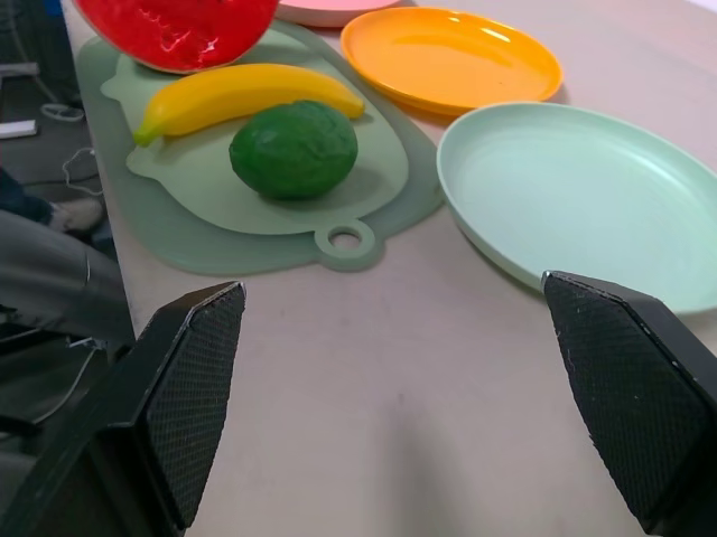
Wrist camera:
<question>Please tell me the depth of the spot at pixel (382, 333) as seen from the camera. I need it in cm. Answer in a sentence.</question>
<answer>The spot at pixel (382, 333) sits about 21.9cm away.</answer>
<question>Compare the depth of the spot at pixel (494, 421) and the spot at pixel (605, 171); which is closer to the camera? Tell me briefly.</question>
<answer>the spot at pixel (494, 421)</answer>
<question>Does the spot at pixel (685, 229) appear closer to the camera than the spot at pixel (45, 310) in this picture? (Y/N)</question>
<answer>Y</answer>
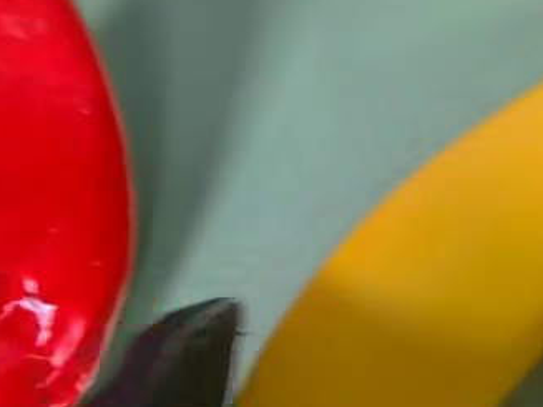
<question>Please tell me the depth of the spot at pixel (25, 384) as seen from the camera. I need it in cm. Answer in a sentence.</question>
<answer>The spot at pixel (25, 384) sits about 13.0cm away.</answer>
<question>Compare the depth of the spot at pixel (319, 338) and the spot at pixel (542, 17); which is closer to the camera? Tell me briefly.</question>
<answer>the spot at pixel (319, 338)</answer>
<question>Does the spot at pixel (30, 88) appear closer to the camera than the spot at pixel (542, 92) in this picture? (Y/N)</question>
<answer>N</answer>
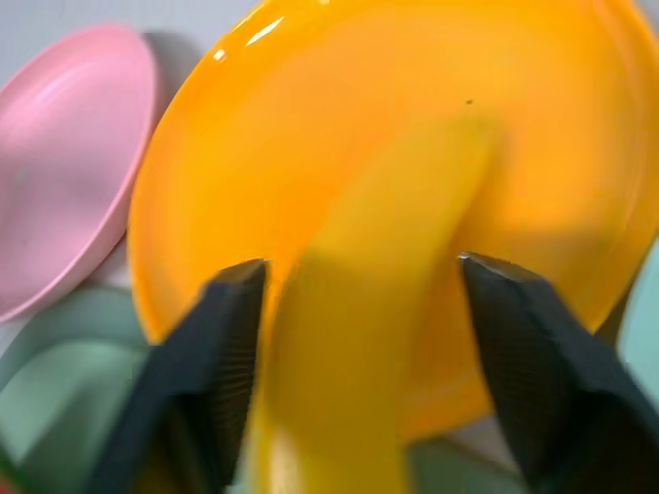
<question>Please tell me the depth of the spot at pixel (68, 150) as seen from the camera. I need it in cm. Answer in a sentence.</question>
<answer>The spot at pixel (68, 150) sits about 26.6cm away.</answer>
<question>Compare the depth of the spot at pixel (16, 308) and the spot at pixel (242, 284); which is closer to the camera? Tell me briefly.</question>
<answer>the spot at pixel (242, 284)</answer>
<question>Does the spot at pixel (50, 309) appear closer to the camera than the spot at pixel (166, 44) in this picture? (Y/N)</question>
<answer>Y</answer>
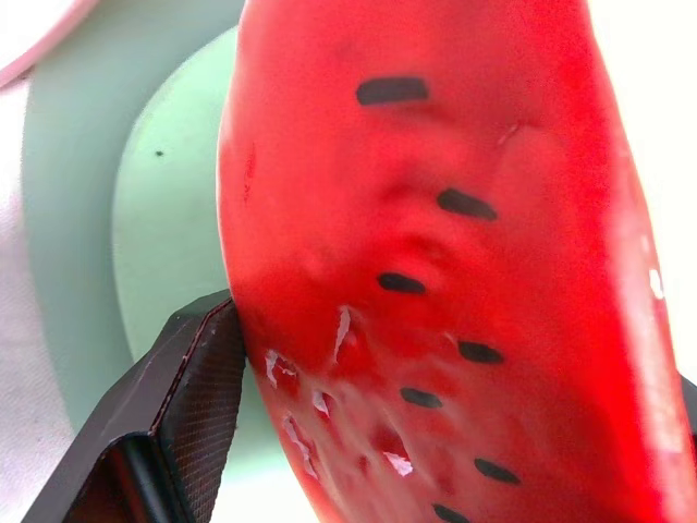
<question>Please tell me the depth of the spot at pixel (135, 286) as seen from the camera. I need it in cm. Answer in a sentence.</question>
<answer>The spot at pixel (135, 286) sits about 10.5cm away.</answer>
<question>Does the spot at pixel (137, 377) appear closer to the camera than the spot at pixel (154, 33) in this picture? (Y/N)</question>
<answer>Y</answer>
